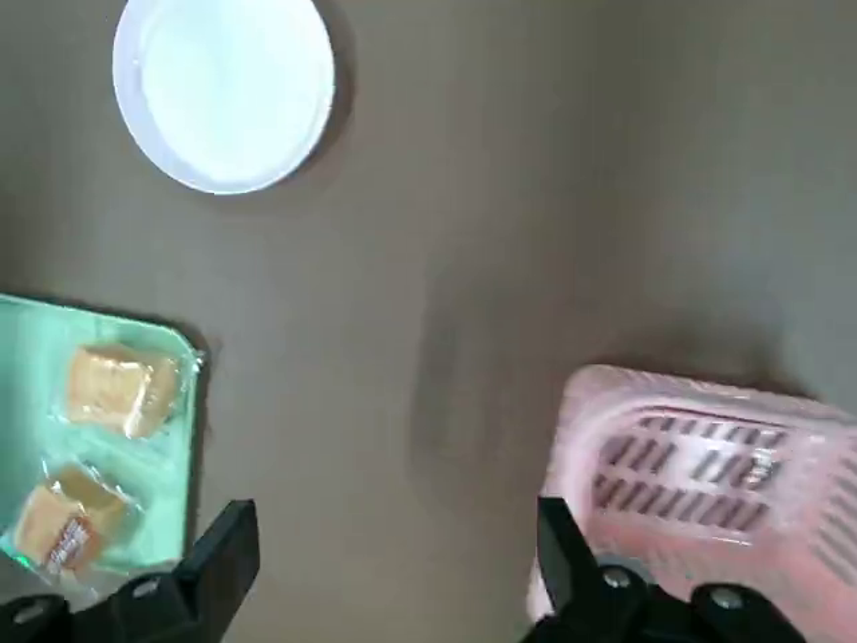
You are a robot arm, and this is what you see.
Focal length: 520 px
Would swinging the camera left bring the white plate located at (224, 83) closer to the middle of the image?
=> yes
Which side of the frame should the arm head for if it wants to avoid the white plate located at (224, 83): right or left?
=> right
